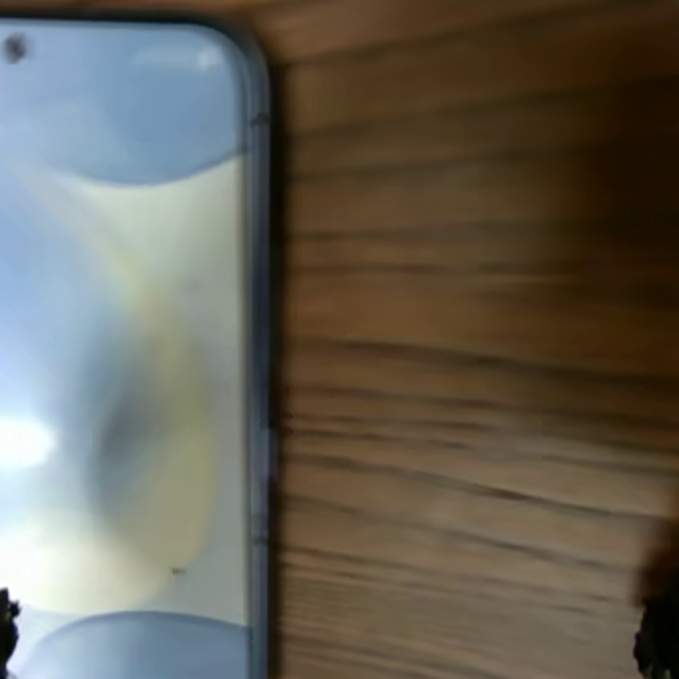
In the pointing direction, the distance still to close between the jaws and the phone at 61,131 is 2.7 centimetres.
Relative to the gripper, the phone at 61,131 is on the left.
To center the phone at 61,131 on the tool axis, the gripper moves 4.1 centimetres to the left and 6.2 centimetres up.
